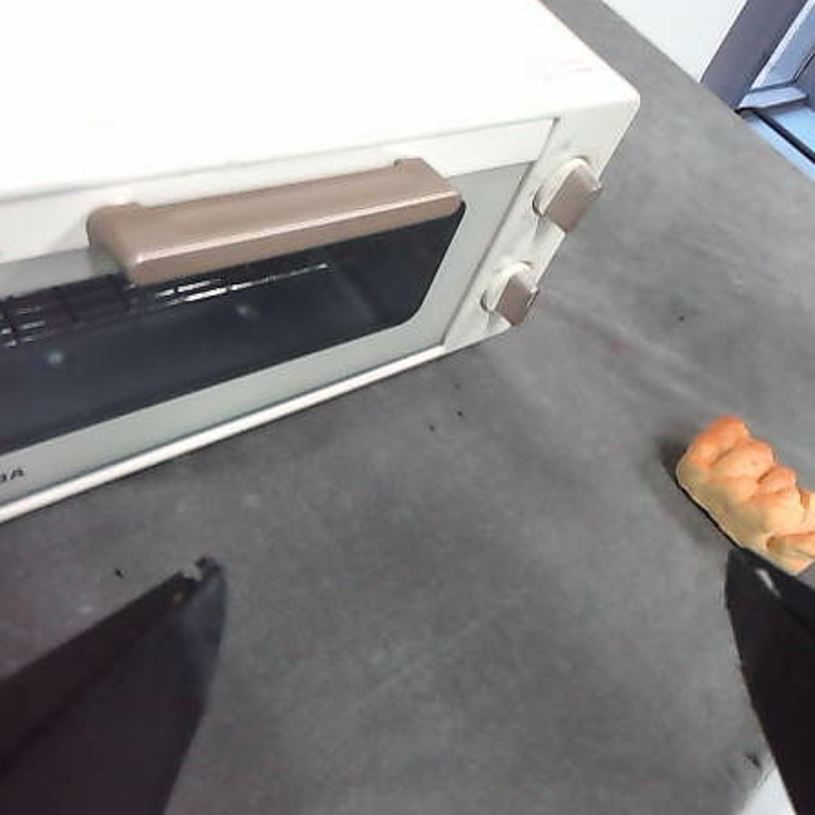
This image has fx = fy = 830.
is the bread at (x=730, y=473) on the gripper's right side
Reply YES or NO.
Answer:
YES
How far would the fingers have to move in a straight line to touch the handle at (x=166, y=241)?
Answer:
17.7 centimetres
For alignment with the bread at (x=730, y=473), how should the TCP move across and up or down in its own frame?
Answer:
right by 15.8 centimetres, then down by 16.9 centimetres
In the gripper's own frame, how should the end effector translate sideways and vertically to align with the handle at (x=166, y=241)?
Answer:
left by 9.6 centimetres, then up by 2.1 centimetres
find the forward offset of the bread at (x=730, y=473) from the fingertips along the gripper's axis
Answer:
36.5 centimetres
